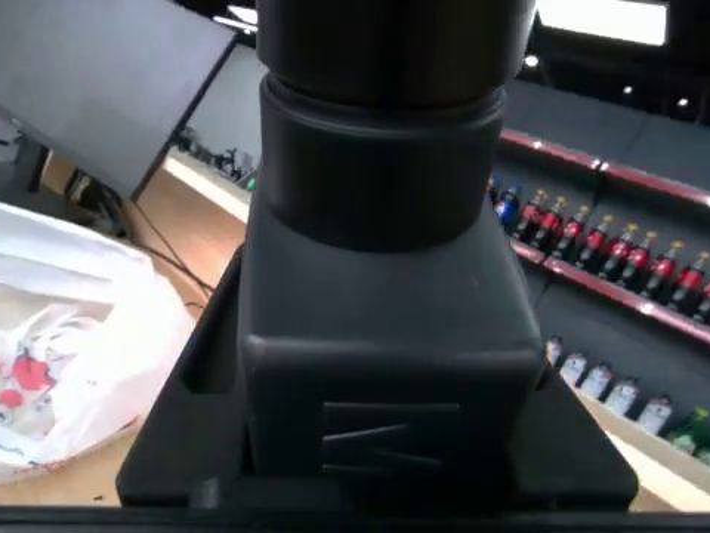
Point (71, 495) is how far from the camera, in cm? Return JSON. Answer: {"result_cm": 28.1}
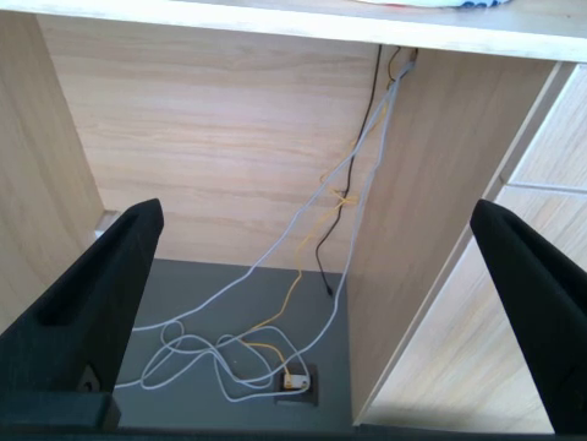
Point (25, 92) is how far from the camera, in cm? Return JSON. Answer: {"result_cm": 77.9}
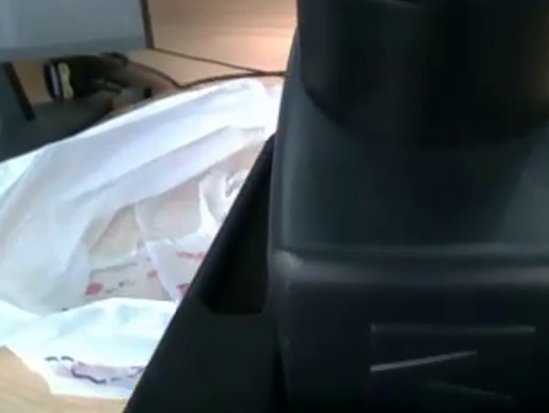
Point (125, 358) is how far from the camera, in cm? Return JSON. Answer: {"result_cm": 33.1}
